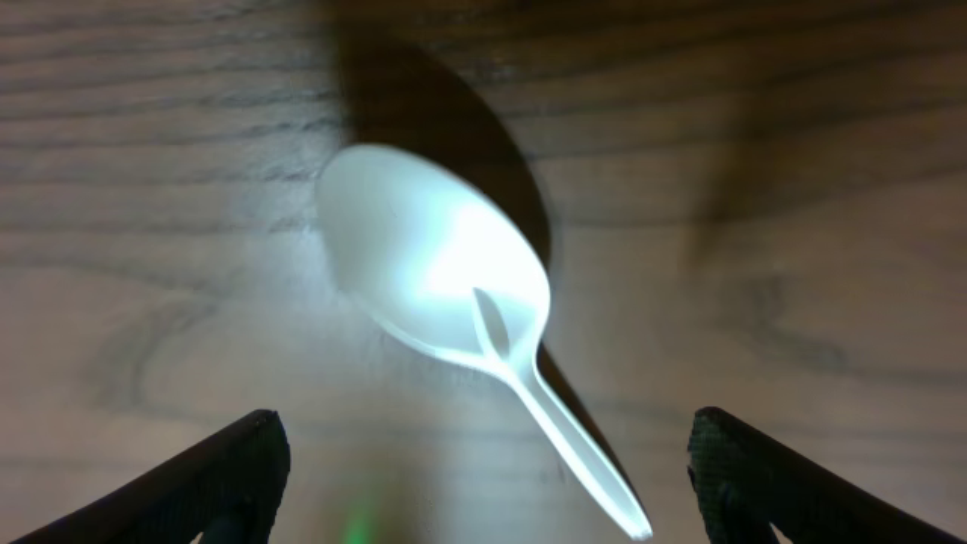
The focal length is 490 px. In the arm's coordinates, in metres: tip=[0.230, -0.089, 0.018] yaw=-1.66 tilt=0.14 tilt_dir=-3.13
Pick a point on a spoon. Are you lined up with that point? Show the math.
Spoon: pixel (438, 269)
Spot straight below the gripper: (477, 366)
Gap right in the picture ≈ -0.008 m
Gap up in the picture ≈ 0.025 m
Picture right, in the arm's axes = (cos(yaw), sin(yaw)) = (cos(-1.66), sin(-1.66)) = (-0.089, -0.996)
Picture up, in the arm's axes = (-sin(yaw), cos(yaw)) = (0.996, -0.089)
Move = gap right · picture right + gap up · picture up = -0.008 · (-0.089, -0.996) + 0.025 · (0.996, -0.089) = (0.026, 0.006) m
Goal = tip + move = (0.230, -0.089) + (0.026, 0.006) = (0.256, -0.083) m
Length of the move = √(0.026² + 0.006²) = 0.027 m
Lined up (within 0.02 m)? 0.027 ≥ 0.02, so no
